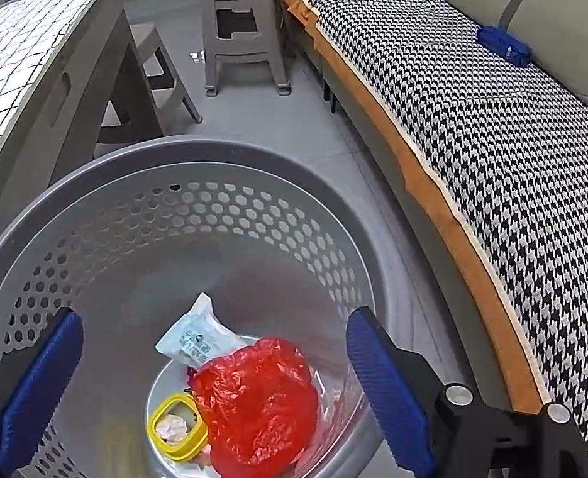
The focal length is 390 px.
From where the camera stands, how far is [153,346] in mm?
390

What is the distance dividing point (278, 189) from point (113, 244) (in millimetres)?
146

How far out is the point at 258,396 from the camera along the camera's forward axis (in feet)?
0.91

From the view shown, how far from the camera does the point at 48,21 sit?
1.454ft

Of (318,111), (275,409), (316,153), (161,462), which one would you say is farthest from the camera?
(318,111)

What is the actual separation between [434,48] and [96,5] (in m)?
0.79

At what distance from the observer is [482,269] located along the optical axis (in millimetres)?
568

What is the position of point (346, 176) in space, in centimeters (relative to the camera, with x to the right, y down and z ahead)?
(17.4, -19.8, 123.2)

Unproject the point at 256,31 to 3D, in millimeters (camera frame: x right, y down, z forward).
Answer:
(-122, -839, 1404)

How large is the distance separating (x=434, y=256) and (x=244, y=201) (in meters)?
0.64

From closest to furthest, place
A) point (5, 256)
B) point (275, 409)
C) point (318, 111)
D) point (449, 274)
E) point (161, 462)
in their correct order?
1. point (5, 256)
2. point (275, 409)
3. point (161, 462)
4. point (449, 274)
5. point (318, 111)

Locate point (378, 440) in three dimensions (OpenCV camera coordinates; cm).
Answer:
(3.7, 8.0, 13.8)

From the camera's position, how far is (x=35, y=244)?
0.757ft

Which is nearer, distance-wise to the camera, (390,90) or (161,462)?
(161,462)

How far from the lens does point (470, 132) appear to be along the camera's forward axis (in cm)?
65.0

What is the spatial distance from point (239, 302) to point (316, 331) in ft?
0.34

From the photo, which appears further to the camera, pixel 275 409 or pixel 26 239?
pixel 275 409

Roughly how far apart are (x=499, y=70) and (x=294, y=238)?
0.86 m

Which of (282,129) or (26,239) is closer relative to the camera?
(26,239)

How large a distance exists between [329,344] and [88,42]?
0.53 meters

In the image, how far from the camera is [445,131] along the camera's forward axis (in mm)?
660

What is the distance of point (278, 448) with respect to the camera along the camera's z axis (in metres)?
0.27

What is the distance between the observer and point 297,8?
121.4 centimetres
